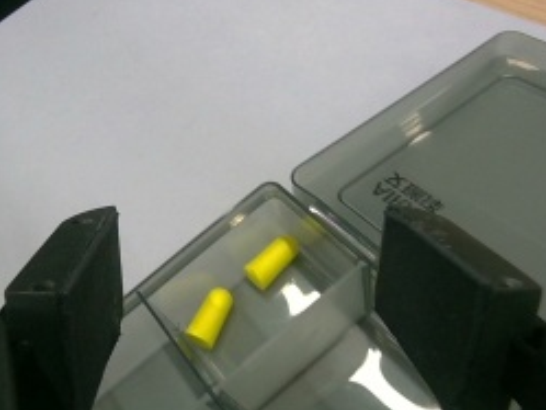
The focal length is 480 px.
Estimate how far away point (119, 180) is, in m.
0.26
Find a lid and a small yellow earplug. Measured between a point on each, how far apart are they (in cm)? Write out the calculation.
Lid: at (529, 147), depth ≈ 20.0 cm
Small yellow earplug: at (266, 266), depth ≈ 19.6 cm
Offset across the image ≈ 12.2 cm
Depth offset = 20.0 − 19.6 = 0.4 cm
Straight-line distance = √(offset across the image² + depth offset²) = √(12.2² + 0.4²) = 12.2 cm
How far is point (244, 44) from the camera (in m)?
0.29
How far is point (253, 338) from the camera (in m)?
0.19
